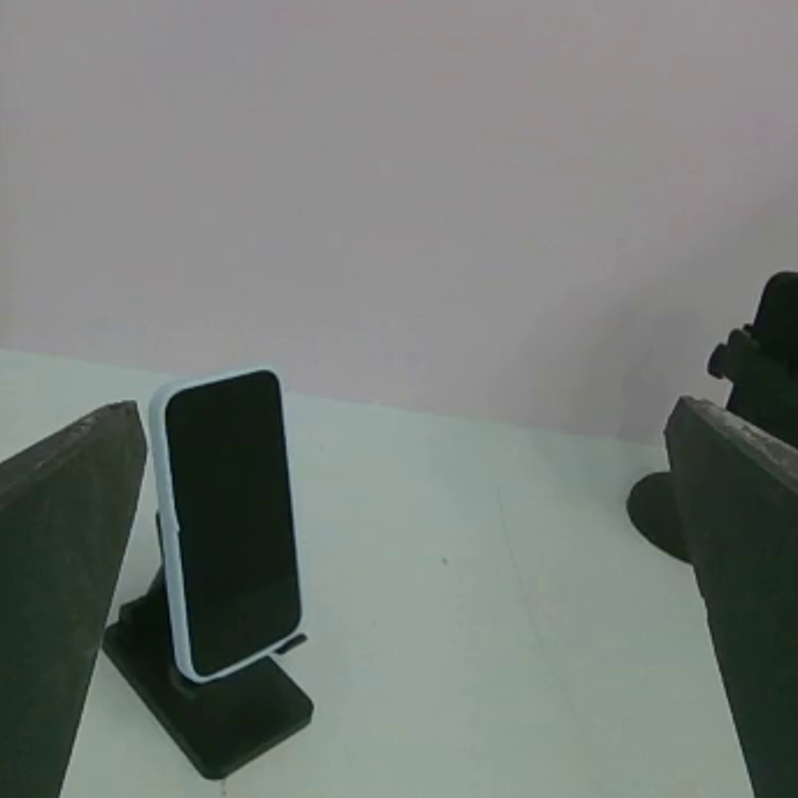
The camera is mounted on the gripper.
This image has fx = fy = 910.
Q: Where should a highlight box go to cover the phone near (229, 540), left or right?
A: left
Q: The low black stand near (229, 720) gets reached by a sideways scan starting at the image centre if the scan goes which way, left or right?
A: left
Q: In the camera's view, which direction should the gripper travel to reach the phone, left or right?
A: left
